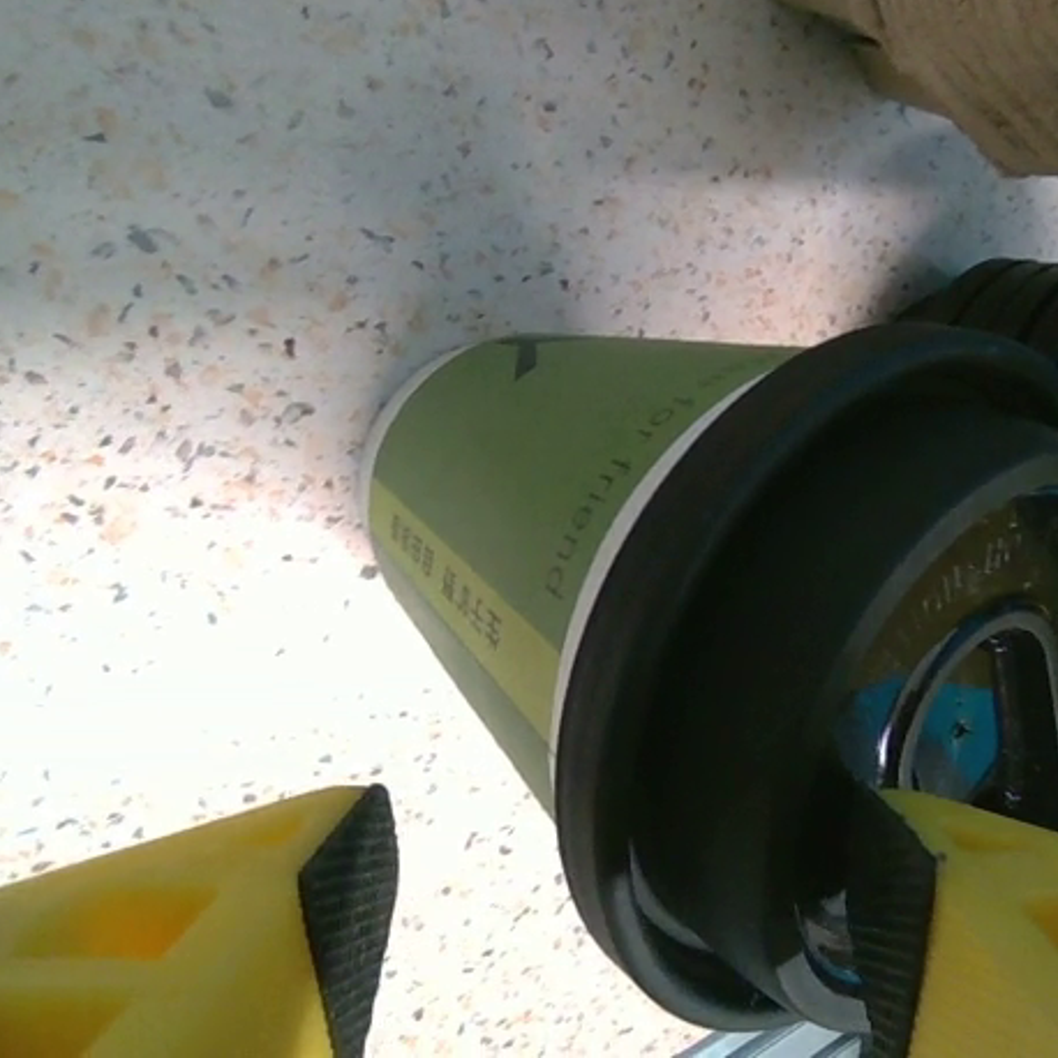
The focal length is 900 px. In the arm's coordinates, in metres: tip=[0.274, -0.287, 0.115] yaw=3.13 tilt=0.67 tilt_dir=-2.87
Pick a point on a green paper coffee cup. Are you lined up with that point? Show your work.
Green paper coffee cup: at (520, 456)
Where the gripper would land if lowered vertically: (617, 832)
Error right in the image ≈ 0.013 m, ignoring height (the point only appears left of the landing spot because of the viewpoint)
Error up in the image ≈ 0.030 m
Image right, in the arm's axes = (cos(yaw), sin(yaw)) = (cos(3.13), sin(3.13)) = (-1.000, 0.012)
Image up, in the arm's axes = (-sin(yaw), cos(yaw)) = (-0.012, -1.000)
Move = error right × image right + error up × image up = 0.013 × (-1.000, 0.012) + 0.030 × (-0.012, -1.000) = (-0.013, -0.030) m
Target = tip + move = (0.274, -0.287) + (-0.013, -0.030) = (0.261, -0.317) m
Length of the move = √((-0.013)² + (-0.030)²) = 0.033 m
Lined up (within 0.02 m)? 0.033 ≥ 0.02, so no
